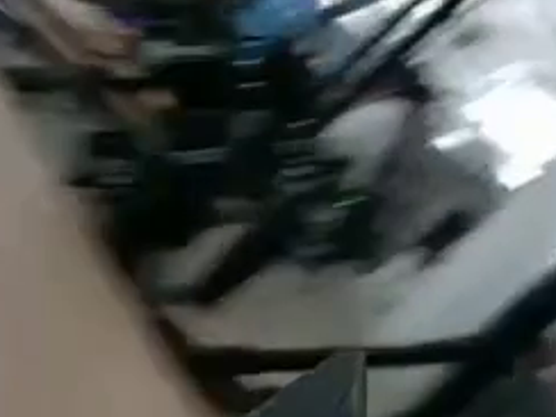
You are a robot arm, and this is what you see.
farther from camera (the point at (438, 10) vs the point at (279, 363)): point at (438, 10)
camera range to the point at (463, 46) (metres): 3.2
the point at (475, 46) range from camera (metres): 3.2
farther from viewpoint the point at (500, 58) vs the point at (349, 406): point at (500, 58)
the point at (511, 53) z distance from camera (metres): 3.2
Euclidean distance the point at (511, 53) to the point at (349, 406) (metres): 3.3
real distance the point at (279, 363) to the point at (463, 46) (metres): 2.7
